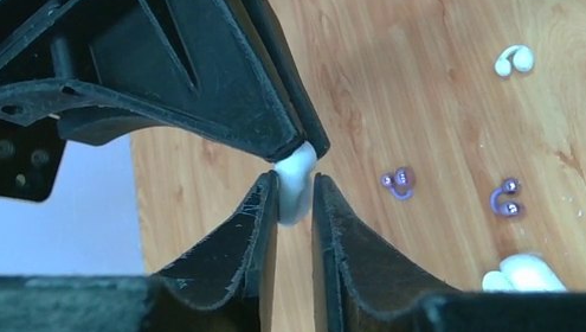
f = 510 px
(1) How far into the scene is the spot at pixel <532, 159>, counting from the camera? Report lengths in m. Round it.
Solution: 0.37 meters
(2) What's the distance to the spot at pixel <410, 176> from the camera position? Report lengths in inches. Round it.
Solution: 17 inches
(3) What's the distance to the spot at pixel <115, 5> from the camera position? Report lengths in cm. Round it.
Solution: 17 centimeters
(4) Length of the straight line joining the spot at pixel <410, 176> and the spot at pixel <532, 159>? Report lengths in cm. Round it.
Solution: 10 centimeters
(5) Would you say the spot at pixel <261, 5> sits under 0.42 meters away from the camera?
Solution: Yes
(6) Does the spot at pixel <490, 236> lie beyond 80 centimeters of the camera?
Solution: No
